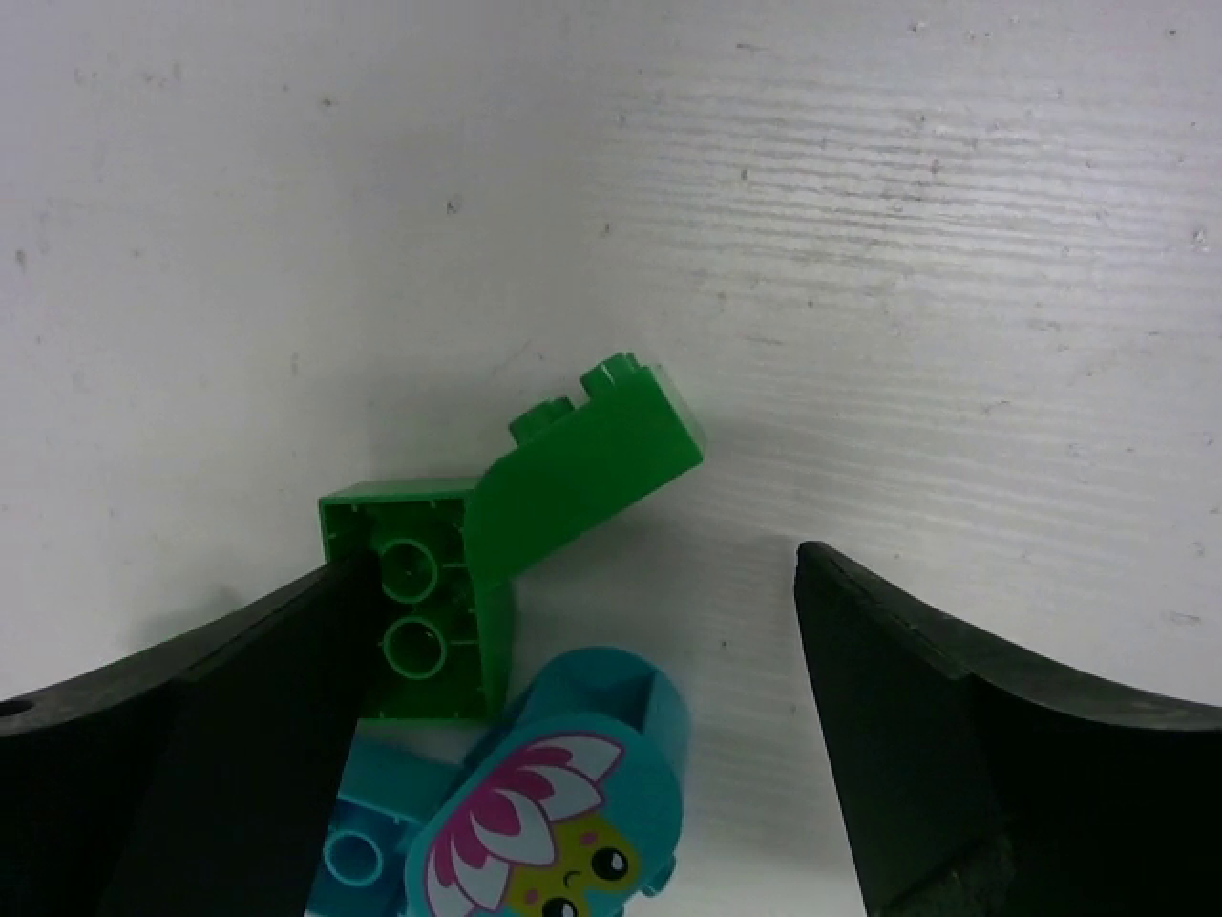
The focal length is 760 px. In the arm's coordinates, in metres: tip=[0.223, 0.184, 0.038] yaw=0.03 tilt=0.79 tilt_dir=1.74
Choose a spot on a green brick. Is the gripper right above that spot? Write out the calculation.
Green brick: at (497, 516)
Spot straight below the gripper: (601, 545)
Offset right in the picture ≈ -0.014 m
Offset up in the picture ≈ 0.011 m
Picture right, in the arm's axes = (cos(yaw), sin(yaw)) = (cos(0.03), sin(0.03)) = (1.000, 0.030)
Picture up, in the arm's axes = (-sin(yaw), cos(yaw)) = (-0.030, 1.000)
Move = offset right × picture right + offset up × picture up = -0.014 × (1.000, 0.030) + 0.011 × (-0.030, 1.000) = (-0.014, 0.011) m
Goal = tip + move = (0.223, 0.184) + (-0.014, 0.011) = (0.209, 0.195) m
Distance to move = √((-0.014)² + 0.011²) = 0.018 m
Lined up (within 0.02 m)? 0.018 < 0.02, so yes
